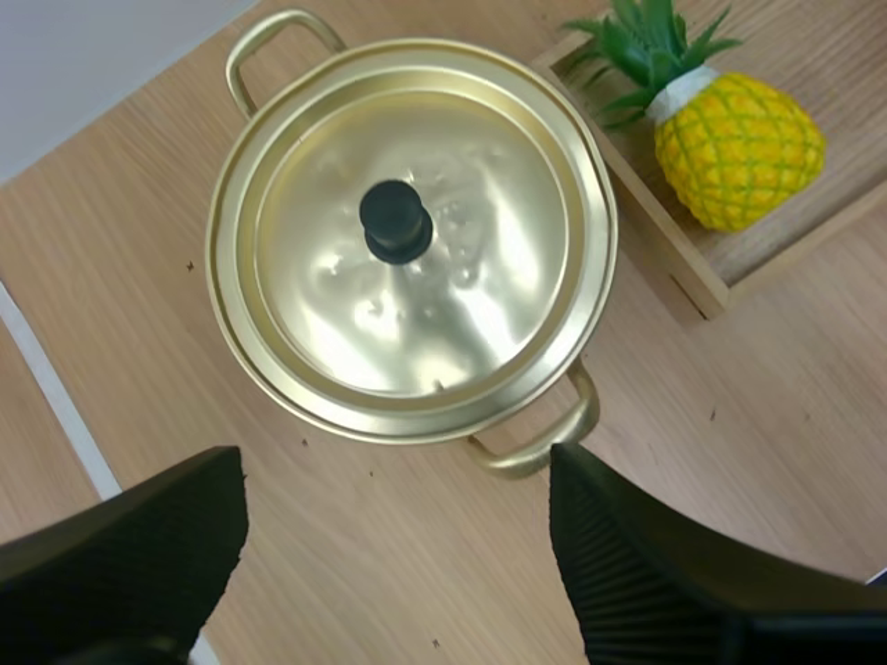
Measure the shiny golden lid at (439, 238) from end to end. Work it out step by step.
True span ~ 16.8 cm
Opposite edges: (211, 211), (616, 260)
Span in the image = sqrt((616 - 211)**2 + (260 - 211)**2) = 408 px
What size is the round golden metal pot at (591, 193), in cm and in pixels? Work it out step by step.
True span ~ 16.9 cm
Opposite edges: (387, 443), (436, 39)
Span in the image = sqrt((436 - 387)**2 + (443 - 39)**2) = 407 px
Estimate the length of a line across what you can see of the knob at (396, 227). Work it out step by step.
True span ~ 3.3 cm
Opposite edges: (373, 185), (414, 259)
Span in the image = sqrt((414 - 373)**2 + (259 - 185)**2) = 85 px
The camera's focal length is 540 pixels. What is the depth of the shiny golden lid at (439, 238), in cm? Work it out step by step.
Distance = focal length * true span / span in the image = 540 * 16.8 / 408 = 22.2 cm
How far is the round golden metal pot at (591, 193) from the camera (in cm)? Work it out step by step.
Distance = focal length * true span / span in the image = 540 * 16.9 / 407 = 22.4 cm
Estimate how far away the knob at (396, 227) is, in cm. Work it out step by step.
Distance = focal length * true span / span in the image = 540 * 3.3 / 85 = 21.0 cm
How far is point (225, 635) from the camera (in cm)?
27.6
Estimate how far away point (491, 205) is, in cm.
21.9
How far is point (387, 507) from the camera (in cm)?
27.8
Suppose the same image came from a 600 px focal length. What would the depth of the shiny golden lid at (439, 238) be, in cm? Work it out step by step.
Distance = focal length * true span / span in the image = 600 * 16.8 / 408 = 24.7 cm
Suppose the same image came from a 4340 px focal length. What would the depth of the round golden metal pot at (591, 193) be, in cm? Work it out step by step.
Distance = focal length * true span / span in the image = 4340 * 16.9 / 407 = 180.2 cm
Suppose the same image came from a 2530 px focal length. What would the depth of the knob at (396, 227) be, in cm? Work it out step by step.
Distance = focal length * true span / span in the image = 2530 * 3.3 / 85 = 98.2 cm
